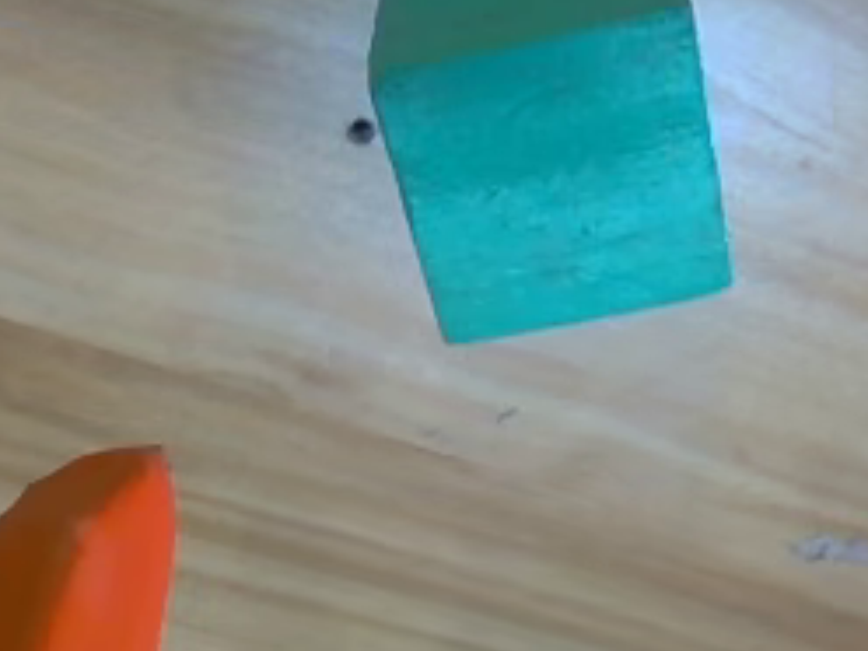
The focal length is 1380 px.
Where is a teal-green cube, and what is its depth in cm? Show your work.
Pixel: (540, 92)
Edges: (394, 164), (703, 102)
Span in the image = √((703 - 394)² + (164 - 102)²) = 315 px
True span ≈ 3.9 cm
Depth = focal length · true span / span in the image = 1380 · 3.9 / 315 = 17.1 cm
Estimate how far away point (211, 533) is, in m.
0.261
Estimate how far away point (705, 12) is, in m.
0.204
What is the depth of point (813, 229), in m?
0.225
